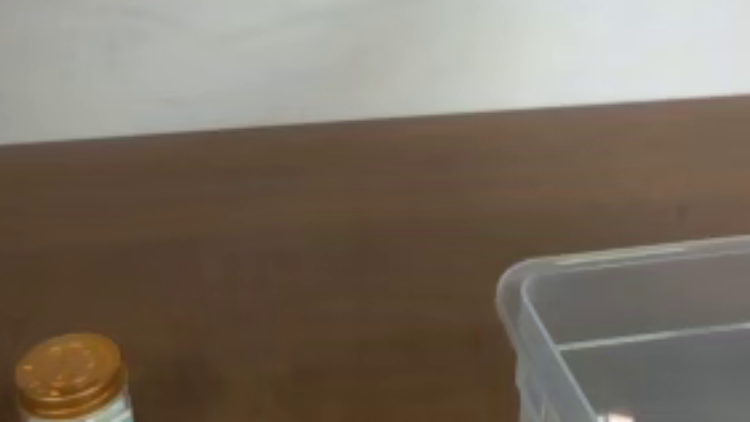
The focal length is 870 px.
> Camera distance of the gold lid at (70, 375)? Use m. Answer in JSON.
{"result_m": 0.308}
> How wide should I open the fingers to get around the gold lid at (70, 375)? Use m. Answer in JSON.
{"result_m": 0.038}
